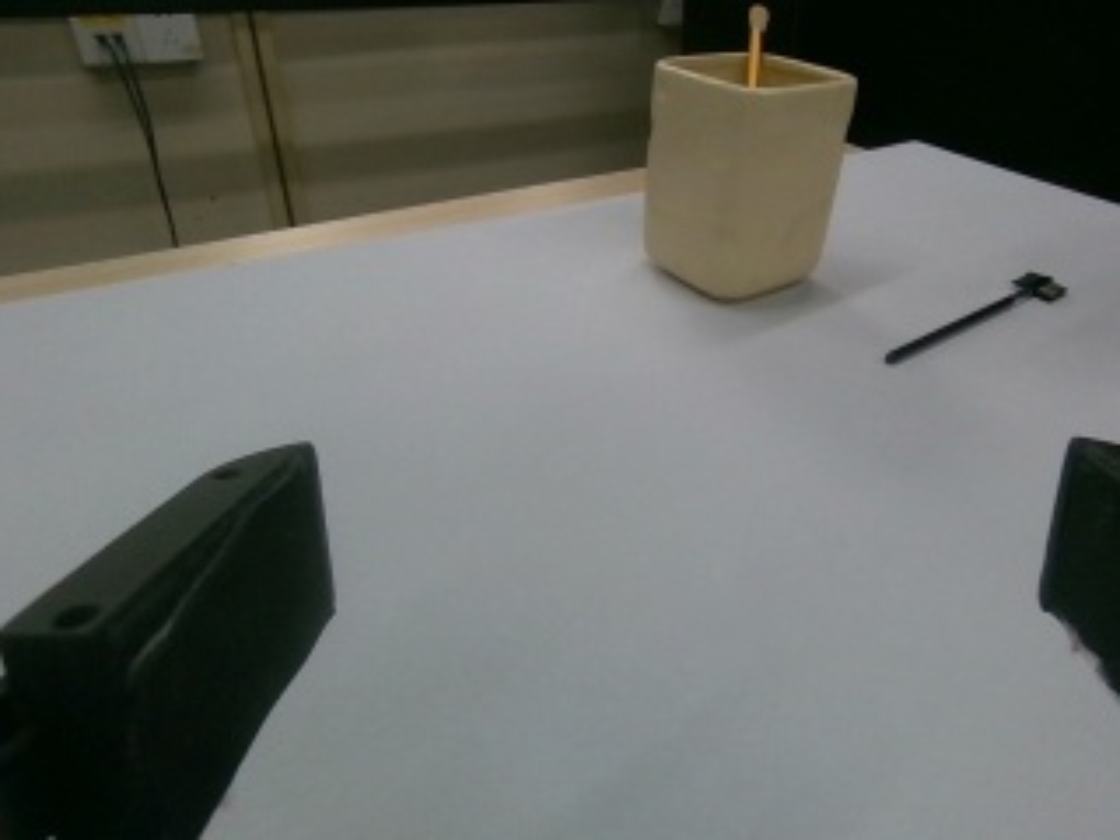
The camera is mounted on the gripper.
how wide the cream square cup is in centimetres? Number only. 9.7
